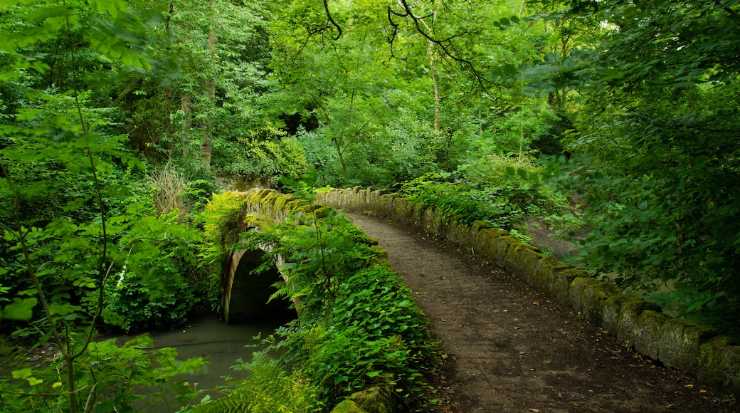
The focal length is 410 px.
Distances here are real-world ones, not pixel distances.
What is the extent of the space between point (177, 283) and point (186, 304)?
10.8 meters

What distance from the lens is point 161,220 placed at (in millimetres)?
2609

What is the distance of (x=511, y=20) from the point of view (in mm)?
2531

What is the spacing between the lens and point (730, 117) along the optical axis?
3000mm

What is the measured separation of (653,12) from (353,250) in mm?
3615

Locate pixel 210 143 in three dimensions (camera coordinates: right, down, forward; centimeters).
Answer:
(-632, -249, 1605)

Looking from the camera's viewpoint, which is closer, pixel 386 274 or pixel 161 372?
pixel 161 372

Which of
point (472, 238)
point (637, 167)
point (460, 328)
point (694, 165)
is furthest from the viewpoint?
point (472, 238)

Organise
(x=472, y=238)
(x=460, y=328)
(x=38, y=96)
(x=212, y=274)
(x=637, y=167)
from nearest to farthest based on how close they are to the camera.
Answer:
1. (x=38, y=96)
2. (x=637, y=167)
3. (x=460, y=328)
4. (x=472, y=238)
5. (x=212, y=274)

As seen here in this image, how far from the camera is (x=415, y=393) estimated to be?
3.28 meters

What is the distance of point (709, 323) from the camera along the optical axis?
3.68 meters

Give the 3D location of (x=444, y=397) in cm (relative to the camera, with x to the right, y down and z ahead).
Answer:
(61, 157, 332)

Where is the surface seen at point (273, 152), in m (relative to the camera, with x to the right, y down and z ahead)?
(-3.96, -2.23, 16.62)

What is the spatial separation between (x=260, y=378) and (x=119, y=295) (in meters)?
8.26

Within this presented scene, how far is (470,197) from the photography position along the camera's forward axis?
25.8 feet

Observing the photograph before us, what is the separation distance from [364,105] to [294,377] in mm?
10624

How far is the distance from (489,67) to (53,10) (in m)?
4.60

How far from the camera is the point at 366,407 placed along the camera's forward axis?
2775 mm

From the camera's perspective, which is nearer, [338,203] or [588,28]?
[588,28]

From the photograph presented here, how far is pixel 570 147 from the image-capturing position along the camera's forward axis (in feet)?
11.6

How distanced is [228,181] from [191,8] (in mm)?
6695

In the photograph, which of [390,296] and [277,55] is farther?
[277,55]

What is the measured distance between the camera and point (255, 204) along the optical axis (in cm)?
998
